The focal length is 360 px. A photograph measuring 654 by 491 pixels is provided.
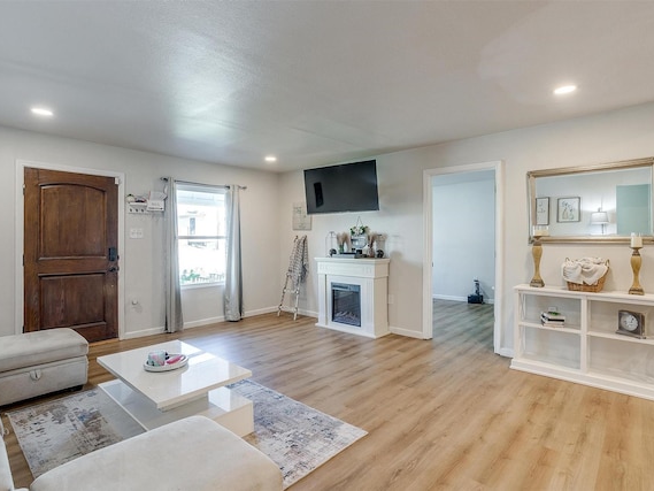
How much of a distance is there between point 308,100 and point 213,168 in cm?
299

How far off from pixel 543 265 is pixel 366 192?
7.51 ft

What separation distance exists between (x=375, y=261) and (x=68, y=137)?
3.94m

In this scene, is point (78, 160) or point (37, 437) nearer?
point (37, 437)

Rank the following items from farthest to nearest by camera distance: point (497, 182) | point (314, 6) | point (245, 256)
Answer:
point (245, 256) > point (497, 182) > point (314, 6)

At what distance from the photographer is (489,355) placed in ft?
12.7

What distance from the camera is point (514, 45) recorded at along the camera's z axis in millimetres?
2105

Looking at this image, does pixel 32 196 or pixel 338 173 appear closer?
pixel 32 196

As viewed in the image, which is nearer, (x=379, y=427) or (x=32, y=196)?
(x=379, y=427)

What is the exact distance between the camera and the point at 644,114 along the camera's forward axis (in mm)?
3023

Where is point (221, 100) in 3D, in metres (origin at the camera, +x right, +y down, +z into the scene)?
(-0.88, -1.21, 3.00)

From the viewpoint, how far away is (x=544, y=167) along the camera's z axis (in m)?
3.57

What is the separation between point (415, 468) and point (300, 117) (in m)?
2.97

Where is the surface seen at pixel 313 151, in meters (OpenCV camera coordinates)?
(-0.18, -1.27, 4.81)

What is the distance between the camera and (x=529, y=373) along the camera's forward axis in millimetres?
3376

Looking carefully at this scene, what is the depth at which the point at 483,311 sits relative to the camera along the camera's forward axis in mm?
6199

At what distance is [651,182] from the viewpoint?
3010 millimetres

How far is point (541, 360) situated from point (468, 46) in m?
3.02

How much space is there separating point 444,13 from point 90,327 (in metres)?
4.83

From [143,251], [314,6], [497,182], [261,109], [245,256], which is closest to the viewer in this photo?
[314,6]

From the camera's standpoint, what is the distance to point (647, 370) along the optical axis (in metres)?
3.04

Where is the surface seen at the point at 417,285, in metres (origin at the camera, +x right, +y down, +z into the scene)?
(1.19, 0.53, 4.63)

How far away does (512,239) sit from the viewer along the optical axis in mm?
3791
